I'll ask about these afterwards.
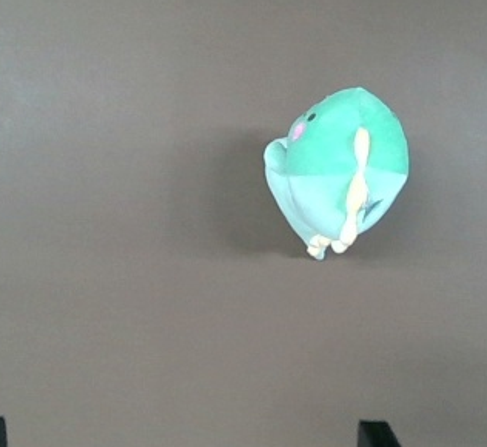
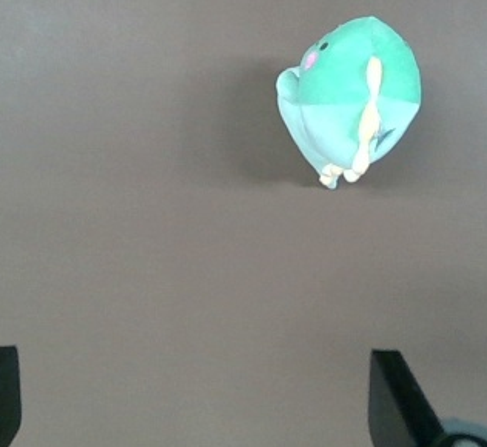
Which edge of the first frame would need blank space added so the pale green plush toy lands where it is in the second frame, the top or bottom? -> bottom
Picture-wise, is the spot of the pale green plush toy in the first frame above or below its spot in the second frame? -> below
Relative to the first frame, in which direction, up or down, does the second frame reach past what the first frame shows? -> down
